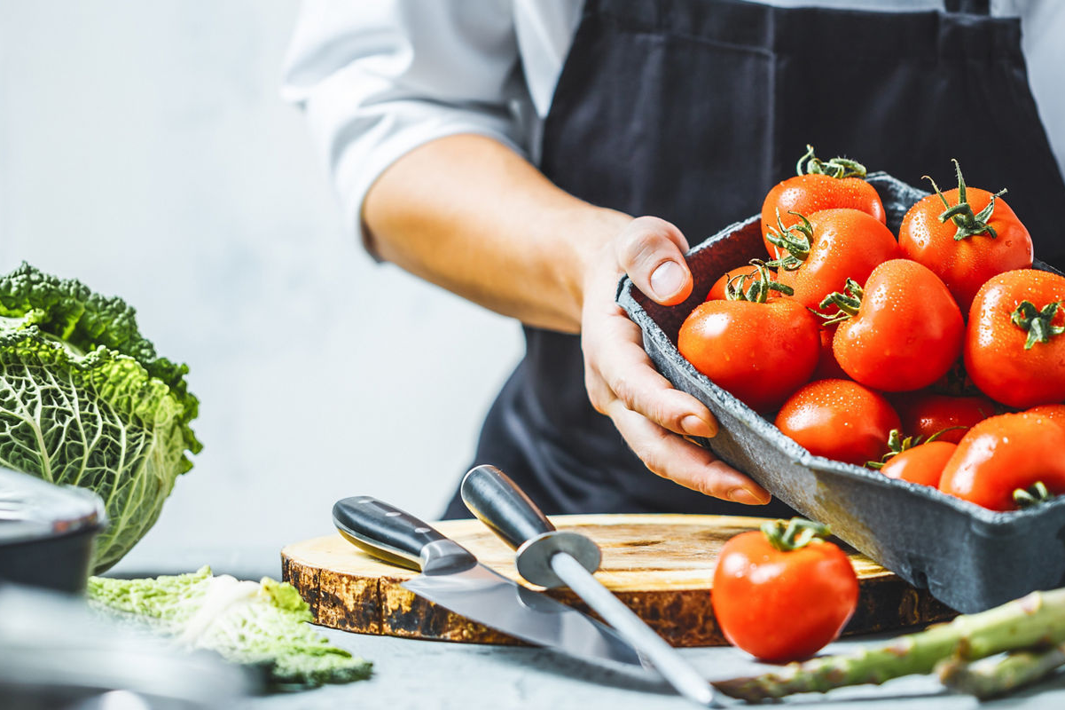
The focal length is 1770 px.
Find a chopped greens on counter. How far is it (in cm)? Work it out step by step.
Pixel: (233, 623)
Opposite edges: (91, 577), (370, 668)
Apparent size = sqrt((370 - 91)^2 + (668 - 577)^2) = 293 px
True size ≈ 14.5 cm
Depth = focal length * true size / apparent size = 1770 * 14.5 / 293 = 87.6 cm
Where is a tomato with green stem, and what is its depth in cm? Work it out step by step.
Pixel: (966, 238)
Opposite edges: (902, 219), (1033, 259)
Apparent size = sqrt((1033 - 902)^2 + (259 - 219)^2) = 137 px
True size ≈ 7.7 cm
Depth = focal length * true size / apparent size = 1770 * 7.7 / 137 = 99.5 cm
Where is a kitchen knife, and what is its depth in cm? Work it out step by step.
Pixel: (473, 584)
Opposite edges: (334, 508), (640, 664)
Apparent size = sqrt((640 - 334)^2 + (664 - 508)^2) = 343 px
True size ≈ 17.9 cm
Depth = focal length * true size / apparent size = 1770 * 17.9 / 343 = 92.4 cm
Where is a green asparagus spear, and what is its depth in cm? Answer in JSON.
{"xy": [951, 640], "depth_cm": 79.6}
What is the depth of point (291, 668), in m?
0.833
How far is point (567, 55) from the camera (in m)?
1.350
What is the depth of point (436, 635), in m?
0.939
